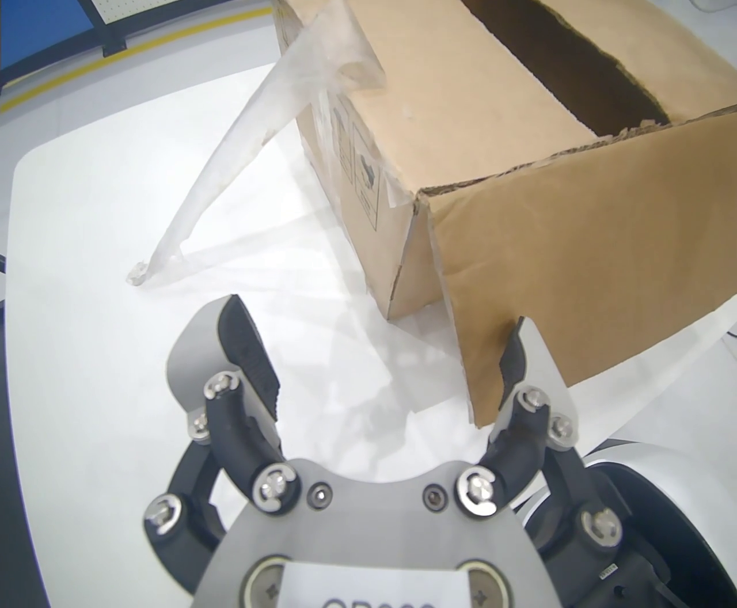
1. Determine the distance from the tape at pixel (231,167) to point (154,103). Give it in centimeters.
Between the tape at pixel (231,167) and point (154,103), the distance is 32.7 cm.
2. Distance of the tape at pixel (231,167) from the lens? Give it in centimeters.
In camera coordinates, the tape at pixel (231,167) has a depth of 16.6 cm.
3. Give me the range from the camera to point (633,169). Give it in centimeters.
Looking through the camera, point (633,169) is about 11.9 cm away.
4. In this picture, how far from the camera is point (487,120)? Give it in centimeters.
From the lens, point (487,120) is about 12.8 cm away.
